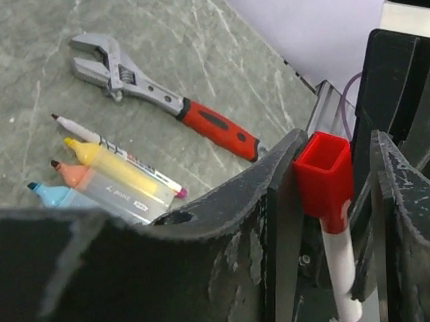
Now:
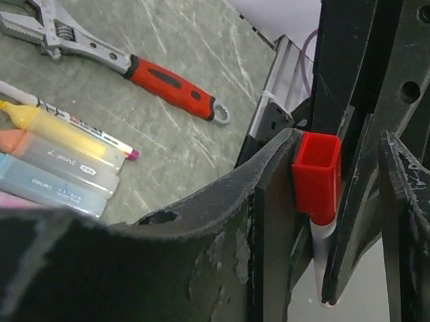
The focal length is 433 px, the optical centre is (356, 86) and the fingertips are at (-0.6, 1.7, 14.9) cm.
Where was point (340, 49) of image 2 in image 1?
[381, 88]
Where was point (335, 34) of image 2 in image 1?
[377, 76]
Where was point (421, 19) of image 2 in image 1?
out of view
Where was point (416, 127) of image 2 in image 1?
out of view
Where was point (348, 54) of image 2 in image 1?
[388, 92]
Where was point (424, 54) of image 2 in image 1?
out of view
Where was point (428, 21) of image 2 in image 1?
out of view
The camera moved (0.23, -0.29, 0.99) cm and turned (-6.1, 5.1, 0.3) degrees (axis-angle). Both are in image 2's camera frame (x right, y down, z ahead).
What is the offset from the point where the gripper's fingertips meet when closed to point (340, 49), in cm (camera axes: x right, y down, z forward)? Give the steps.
Same point in image 1: (381, 88)
Lens distortion: small
With the camera's turn undone = (381, 88) rotated by (6.1, -5.1, -0.3) degrees = (342, 42)
Shift in y = 42 - 49 = -7 px, too small to triangulate
Depth by eye ≈ 18.0 cm
Right of the camera = (x - centre x) · depth / focal length = (340 - 356) · 18.0 / 433 = -0.7 cm
Down from the camera = (y - centre y) · depth / focal length = (49 - 86) · 18.0 / 433 = -1.5 cm
Offset = (right, down, depth) - fingertips = (-0.7, -1.5, 18.0) - (-0.6, 1.7, 14.9) = (-0.1, -3.2, 3.1) cm
Between the fingers? no
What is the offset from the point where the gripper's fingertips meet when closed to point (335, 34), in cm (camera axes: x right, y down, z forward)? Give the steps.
Same point in image 1: (377, 76)
Lens distortion: small
With the camera's turn undone = (377, 76) rotated by (6.1, -5.1, -0.3) degrees = (338, 30)
Shift in y = 30 - 34 = -4 px, too small to triangulate
Depth by eye ≈ 18.1 cm
Right of the camera = (x - centre x) · depth / focal length = (335 - 356) · 18.1 / 433 = -0.9 cm
Down from the camera = (y - centre y) · depth / focal length = (34 - 86) · 18.1 / 433 = -2.2 cm
Offset = (right, down, depth) - fingertips = (-0.9, -2.2, 18.1) - (-0.6, 1.7, 14.9) = (-0.3, -3.9, 3.2) cm
Between the fingers? no
